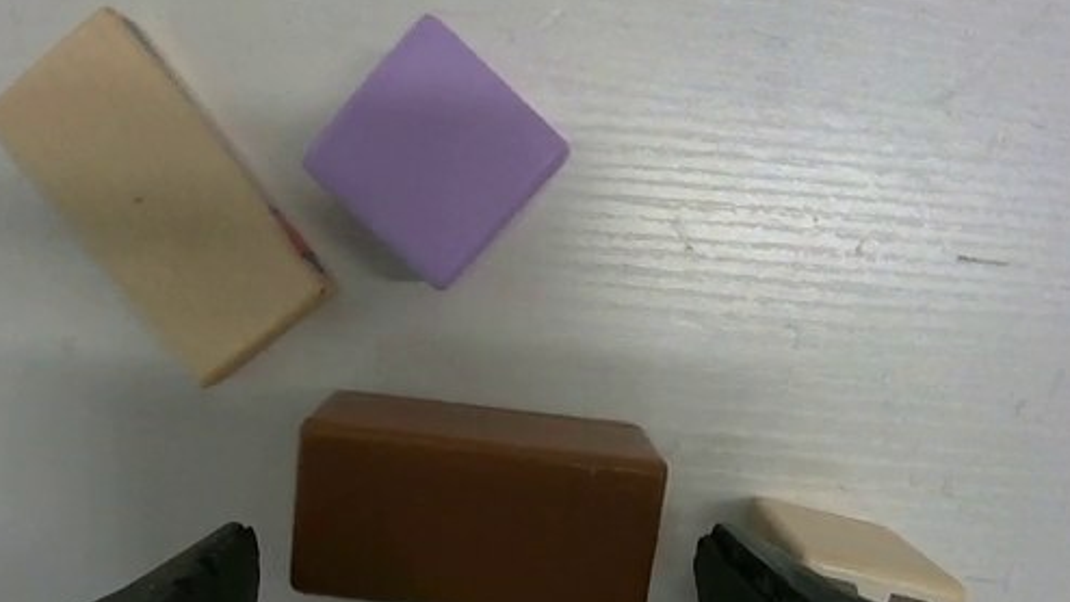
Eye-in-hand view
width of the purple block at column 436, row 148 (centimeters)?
2.9 centimeters.

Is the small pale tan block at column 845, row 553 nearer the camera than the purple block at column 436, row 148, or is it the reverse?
The purple block.

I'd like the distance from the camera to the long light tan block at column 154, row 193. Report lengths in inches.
5.6 inches.

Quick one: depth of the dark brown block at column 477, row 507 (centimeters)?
13.7 centimeters.

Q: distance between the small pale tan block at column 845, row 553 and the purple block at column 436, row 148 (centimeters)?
9.7 centimeters.

